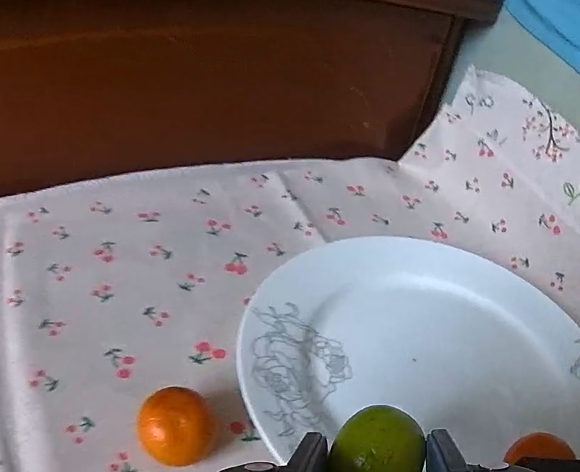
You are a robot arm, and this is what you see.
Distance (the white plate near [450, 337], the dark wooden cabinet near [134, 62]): 24.5cm
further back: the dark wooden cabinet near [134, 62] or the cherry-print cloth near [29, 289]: The dark wooden cabinet
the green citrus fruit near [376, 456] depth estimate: 13.0cm
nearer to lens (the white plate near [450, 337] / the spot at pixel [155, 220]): The white plate near [450, 337]
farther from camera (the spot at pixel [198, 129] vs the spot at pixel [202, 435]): The spot at pixel [198, 129]
